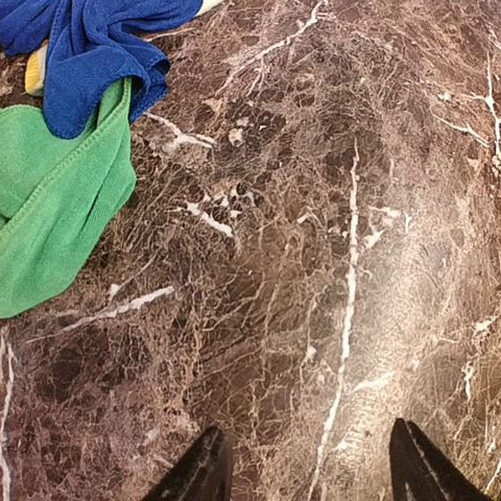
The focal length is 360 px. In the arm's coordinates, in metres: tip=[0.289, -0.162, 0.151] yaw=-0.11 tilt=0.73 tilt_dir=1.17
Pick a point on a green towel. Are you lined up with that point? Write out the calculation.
Green towel: at (51, 192)
Spot straight below the gripper: (259, 390)
Gap right in the image ≈ -0.142 m
Gap up in the image ≈ 0.116 m
Image right, in the arm's axes = (cos(yaw), sin(yaw)) = (cos(-0.11), sin(-0.11)) = (0.994, -0.110)
Image up, in the arm's axes = (-sin(yaw), cos(yaw)) = (0.110, 0.994)
Move = gap right × image right + gap up × image up = -0.142 × (0.994, -0.110) + 0.116 × (0.110, 0.994) = (-0.128, 0.131) m
Target = tip + move = (0.289, -0.162) + (-0.128, 0.131) = (0.161, -0.031) m
Distance to move = √((-0.128)² + 0.131²) = 0.183 m
Lined up (within 0.02 m)? 0.183 ≥ 0.02, so no
